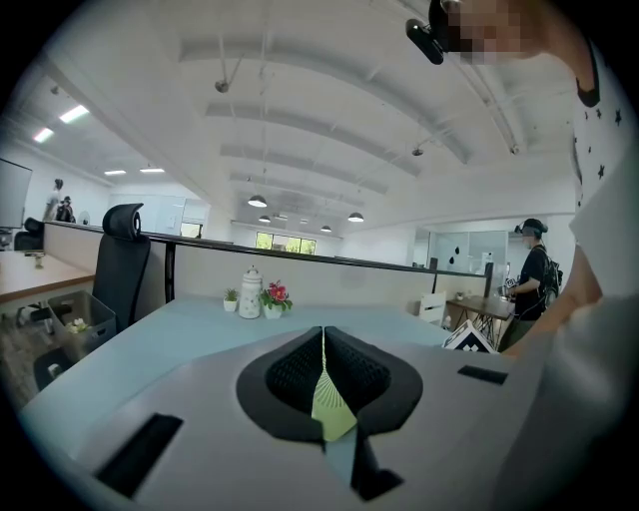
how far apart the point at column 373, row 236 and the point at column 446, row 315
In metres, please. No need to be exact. 4.5
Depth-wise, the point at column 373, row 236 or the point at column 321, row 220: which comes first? point at column 373, row 236
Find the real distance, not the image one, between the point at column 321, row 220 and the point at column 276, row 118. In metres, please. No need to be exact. 4.2
